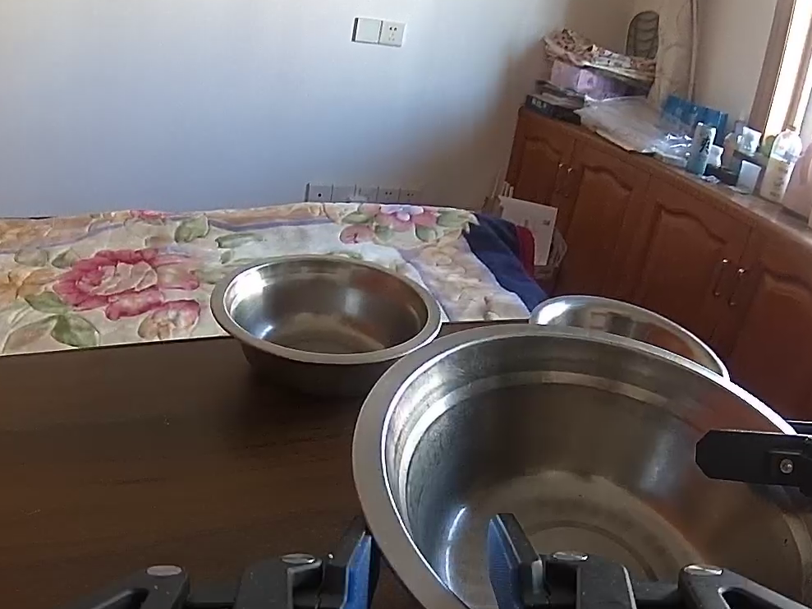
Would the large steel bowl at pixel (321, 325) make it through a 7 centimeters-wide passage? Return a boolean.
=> False
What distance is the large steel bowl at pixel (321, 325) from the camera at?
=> About 37.2 centimeters from the camera.
